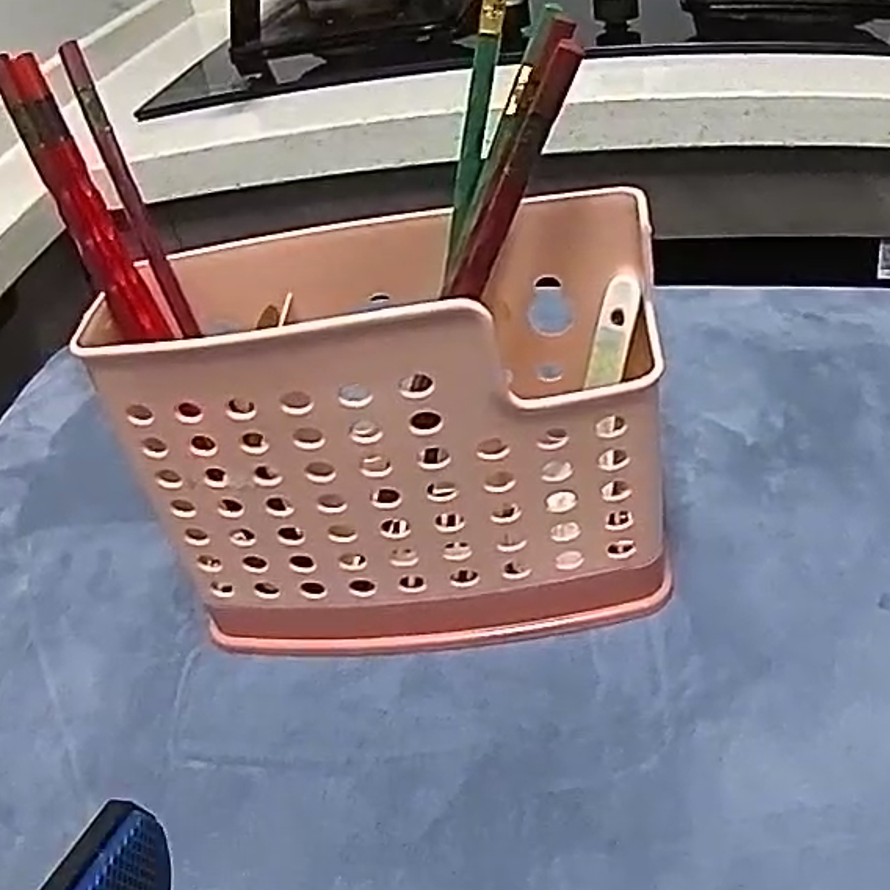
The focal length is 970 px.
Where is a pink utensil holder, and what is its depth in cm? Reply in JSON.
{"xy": [378, 473], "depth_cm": 31.1}
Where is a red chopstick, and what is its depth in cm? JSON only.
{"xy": [72, 57], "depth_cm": 28.3}
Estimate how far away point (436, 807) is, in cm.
32.0
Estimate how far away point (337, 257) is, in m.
0.323
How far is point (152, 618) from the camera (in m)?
0.396
